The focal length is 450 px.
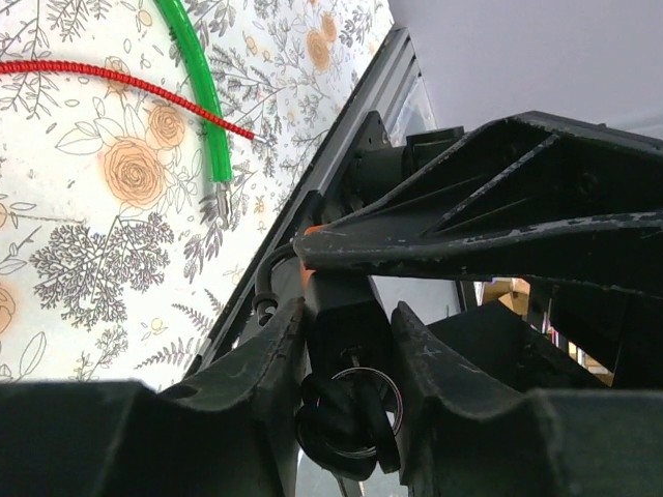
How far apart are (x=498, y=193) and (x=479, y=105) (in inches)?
26.09

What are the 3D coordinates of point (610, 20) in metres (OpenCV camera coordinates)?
(0.370, -0.303, 0.568)

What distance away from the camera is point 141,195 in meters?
0.270

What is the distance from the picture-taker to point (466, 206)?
4.69 inches

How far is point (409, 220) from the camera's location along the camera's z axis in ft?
0.416

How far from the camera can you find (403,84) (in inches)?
25.07

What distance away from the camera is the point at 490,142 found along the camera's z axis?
13.8 cm

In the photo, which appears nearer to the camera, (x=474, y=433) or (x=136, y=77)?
(x=474, y=433)

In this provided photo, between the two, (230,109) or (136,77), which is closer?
(136,77)

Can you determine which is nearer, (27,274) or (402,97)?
(27,274)

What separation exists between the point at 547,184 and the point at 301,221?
0.977 ft

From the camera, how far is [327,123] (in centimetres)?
45.9

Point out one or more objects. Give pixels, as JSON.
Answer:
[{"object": "red cord", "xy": [68, 66]}, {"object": "wire ring", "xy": [369, 409]}]

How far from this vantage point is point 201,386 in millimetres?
77

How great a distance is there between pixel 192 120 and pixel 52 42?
0.090 metres

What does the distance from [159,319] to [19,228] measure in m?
0.090

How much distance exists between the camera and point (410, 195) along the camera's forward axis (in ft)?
0.452

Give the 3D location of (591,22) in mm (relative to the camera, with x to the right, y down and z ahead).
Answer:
(349, -304, 578)
